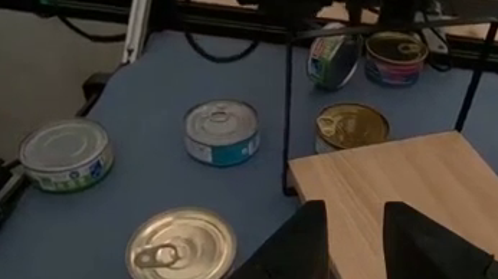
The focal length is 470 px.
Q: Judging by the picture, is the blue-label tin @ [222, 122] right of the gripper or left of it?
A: Left.
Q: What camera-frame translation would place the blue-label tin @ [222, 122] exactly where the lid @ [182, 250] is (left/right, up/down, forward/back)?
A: 0.4cm left, then 10.7cm down, then 14.4cm back.
